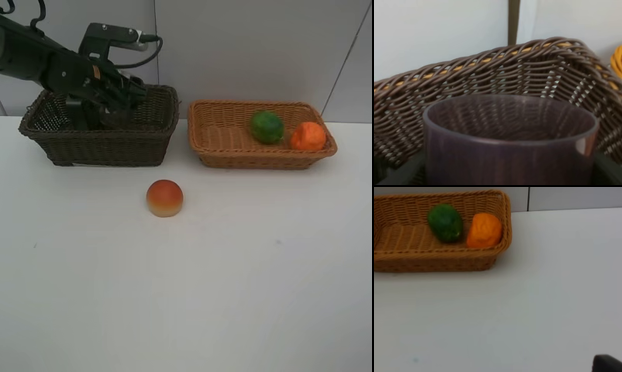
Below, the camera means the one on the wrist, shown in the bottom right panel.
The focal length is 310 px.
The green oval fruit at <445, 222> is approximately 6.5 cm in width.
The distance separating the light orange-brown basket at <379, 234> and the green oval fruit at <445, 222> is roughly 16.0 cm.
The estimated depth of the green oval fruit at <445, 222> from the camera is 59.9 cm.
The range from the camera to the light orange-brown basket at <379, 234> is 66.5 cm.
